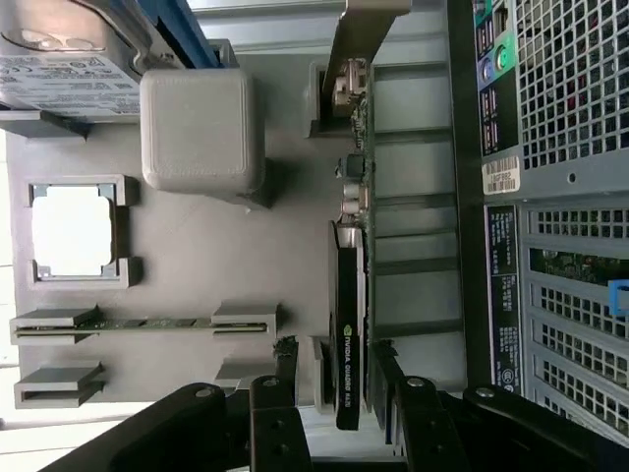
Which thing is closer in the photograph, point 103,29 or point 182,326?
point 103,29

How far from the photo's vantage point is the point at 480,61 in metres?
0.21

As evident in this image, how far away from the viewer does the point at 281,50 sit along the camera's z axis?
0.766 feet

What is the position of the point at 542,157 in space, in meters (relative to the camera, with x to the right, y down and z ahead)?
(0.101, -0.037, 0.170)

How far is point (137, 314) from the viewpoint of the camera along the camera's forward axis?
9.23 inches

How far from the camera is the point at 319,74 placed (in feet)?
0.63

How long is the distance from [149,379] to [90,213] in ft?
0.35

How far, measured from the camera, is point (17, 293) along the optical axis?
234 millimetres

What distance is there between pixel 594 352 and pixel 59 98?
269mm

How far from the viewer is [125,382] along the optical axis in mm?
237

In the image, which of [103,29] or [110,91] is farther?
[110,91]

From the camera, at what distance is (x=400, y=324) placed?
24.4cm

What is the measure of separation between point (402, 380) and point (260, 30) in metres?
0.21

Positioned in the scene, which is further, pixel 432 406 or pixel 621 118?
pixel 621 118

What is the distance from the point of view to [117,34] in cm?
11.7

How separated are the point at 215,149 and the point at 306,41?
0.567 ft

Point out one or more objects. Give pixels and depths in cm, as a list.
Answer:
- RAM stick (148,323): 22.3 cm
- gray holder (246,315): 21.3 cm
- hard drive (59,70): 14.4 cm
- gpu (347,333): 15.9 cm

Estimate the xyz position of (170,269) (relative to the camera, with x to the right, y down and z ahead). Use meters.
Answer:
(-0.087, 0.018, 0.234)
